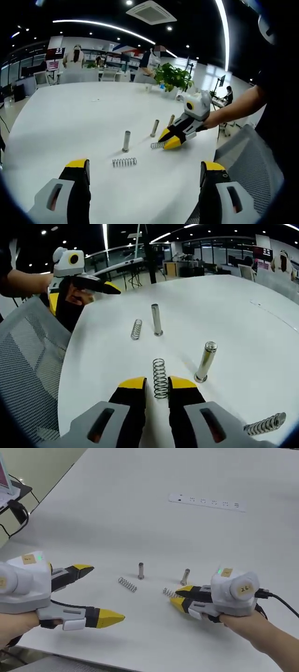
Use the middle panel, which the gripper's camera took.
What distance is there between the spot at pixel x=74, y=348 and the spot at pixel x=92, y=401 in inches? Return JSON.
Answer: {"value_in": 5.9}
What distance is there between the spot at pixel x=199, y=245 and the spot at pixel x=69, y=368 in inches? Return JSON.
Answer: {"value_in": 253.7}
What distance is there between the spot at pixel x=203, y=306 and the spot at pixel x=225, y=380 in inches? Return JSON.
Answer: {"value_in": 8.7}
How far away from the viewer does the spot at pixel x=203, y=306 sit in inches? Return JSON.
Answer: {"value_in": 10.7}
